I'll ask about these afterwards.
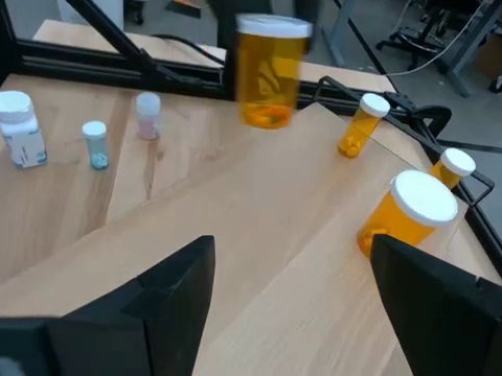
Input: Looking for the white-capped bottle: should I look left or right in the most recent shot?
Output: Left.
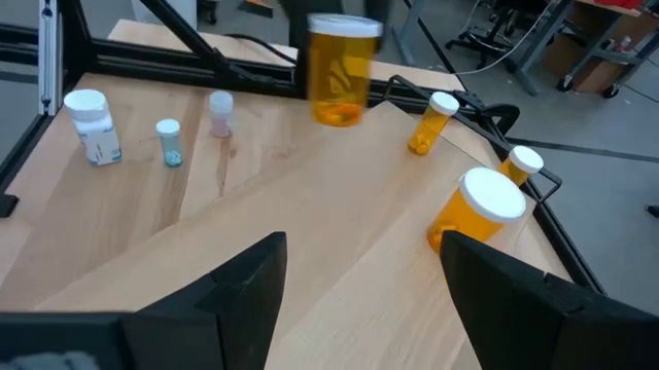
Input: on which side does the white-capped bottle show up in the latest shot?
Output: Left.
